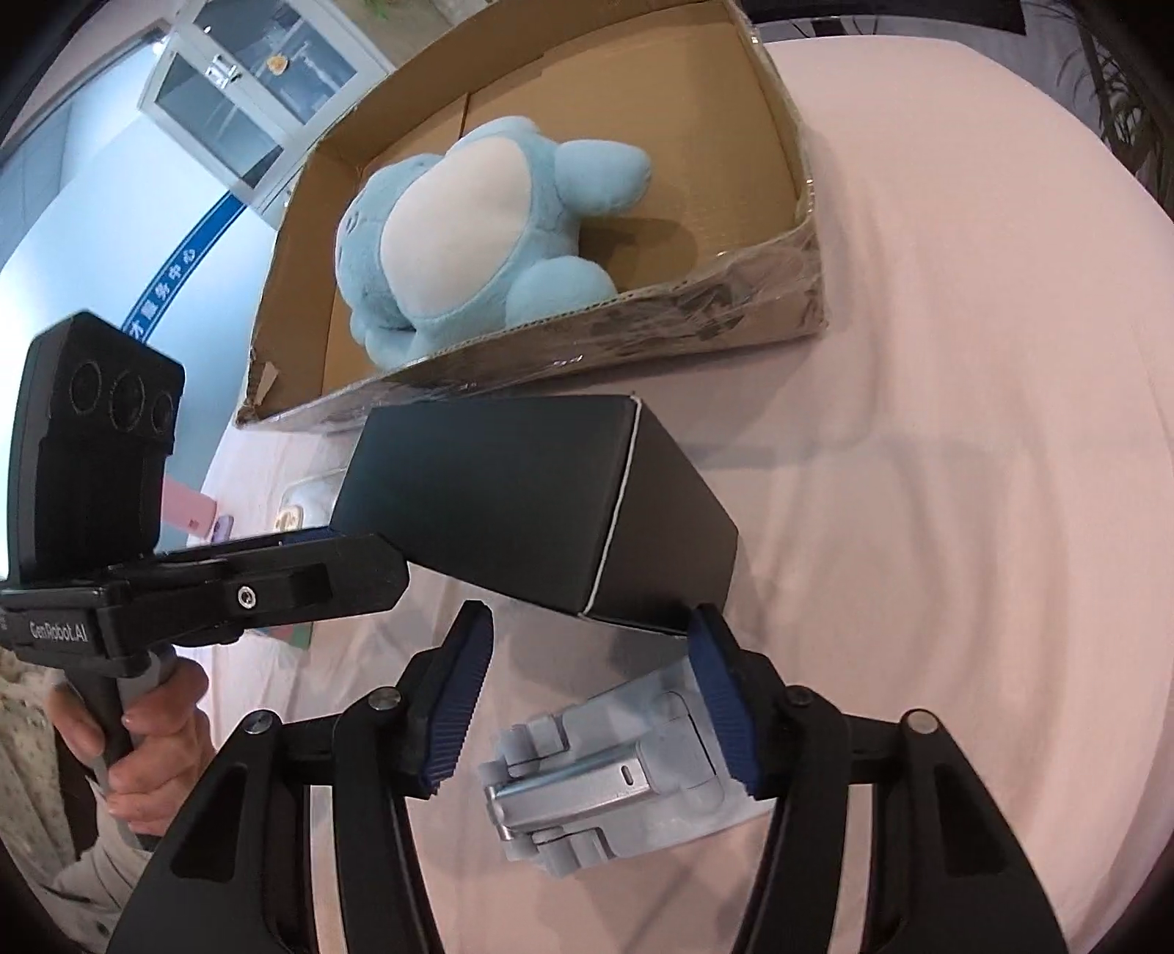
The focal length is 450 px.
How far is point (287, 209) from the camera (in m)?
0.31
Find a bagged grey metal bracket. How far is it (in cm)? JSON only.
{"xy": [625, 773], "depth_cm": 13.0}
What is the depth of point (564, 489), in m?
0.09
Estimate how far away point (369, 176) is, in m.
0.37
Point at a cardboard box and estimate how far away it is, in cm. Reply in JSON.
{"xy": [569, 505], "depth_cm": 9.0}
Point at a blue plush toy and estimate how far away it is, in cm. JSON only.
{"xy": [454, 246], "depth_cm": 17.6}
